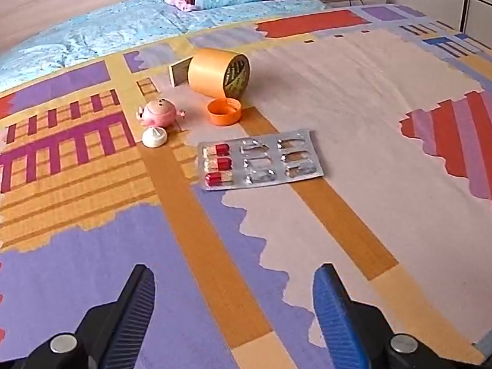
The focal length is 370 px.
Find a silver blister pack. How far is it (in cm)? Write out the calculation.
Position in the image: (261, 162)
Edge pixels: (199, 169), (317, 153)
Apparent size = √((317 − 199)² + (169 − 153)²) = 119 px
True size ≈ 9.1 cm
Depth = focal length × true size ÷ apparent size = 370 × 9.1 ÷ 119 = 28.3 cm
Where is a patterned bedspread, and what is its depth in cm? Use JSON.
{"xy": [83, 288], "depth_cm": 20.3}
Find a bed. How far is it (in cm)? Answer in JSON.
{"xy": [166, 253], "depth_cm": 22.2}
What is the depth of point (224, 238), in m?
0.228
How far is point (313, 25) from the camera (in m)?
0.486
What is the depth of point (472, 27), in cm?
154.8
